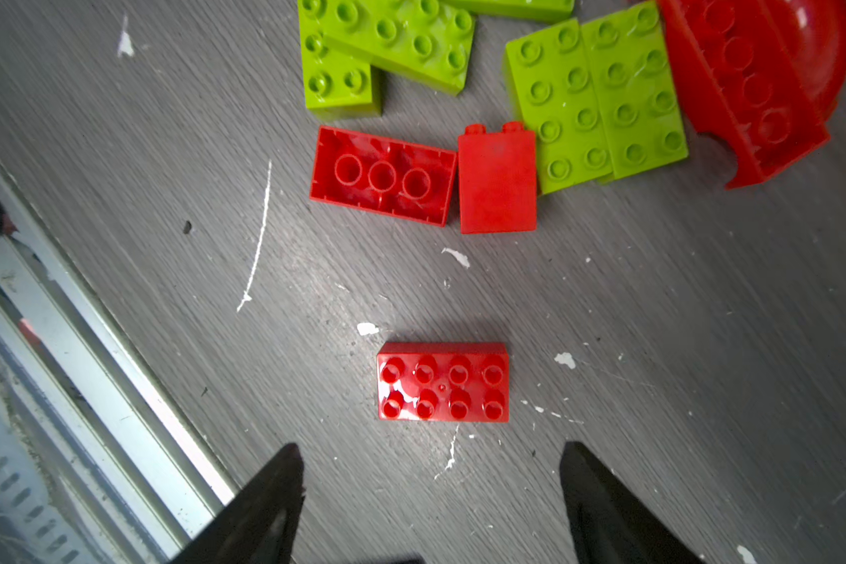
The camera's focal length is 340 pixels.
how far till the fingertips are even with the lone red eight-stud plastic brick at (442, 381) 5.8 cm
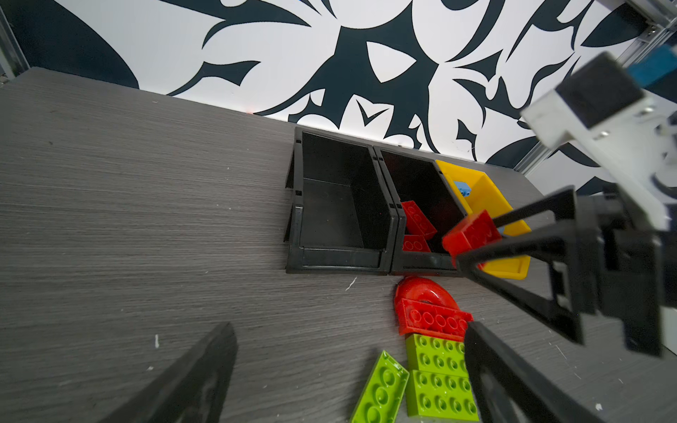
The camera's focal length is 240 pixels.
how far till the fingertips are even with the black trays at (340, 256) 14.8 cm
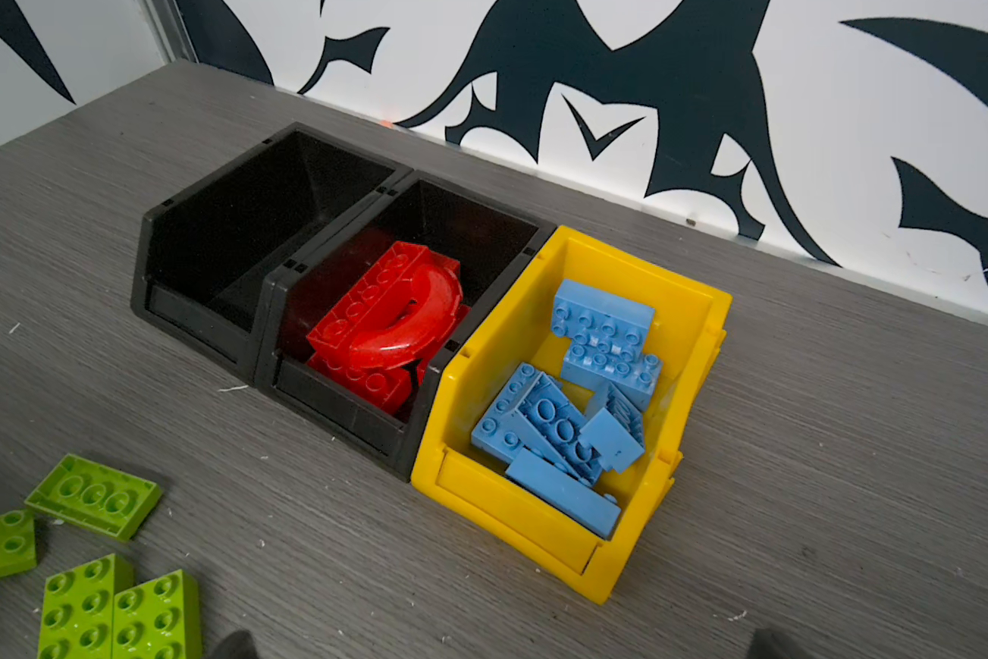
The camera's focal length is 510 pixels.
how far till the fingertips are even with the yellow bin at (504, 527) 14.2 cm
